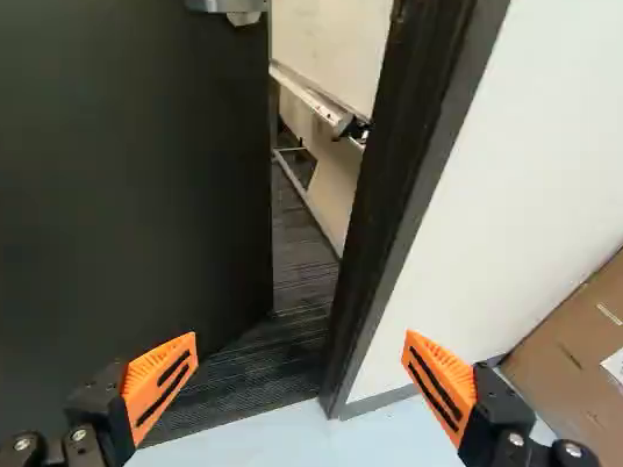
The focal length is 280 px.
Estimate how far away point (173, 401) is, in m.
0.952
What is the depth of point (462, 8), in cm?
23.9
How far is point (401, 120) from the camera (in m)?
0.332
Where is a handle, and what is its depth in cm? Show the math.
Position in the image: (226, 4)
Opposite edges: (185, 5), (266, 5)
Size in the image = 266 - 185 = 81 px
Real size ~ 14.1 cm
Distance from the camera = focal length * real size / size in the image = 280 * 14.1 / 81 = 48.7 cm
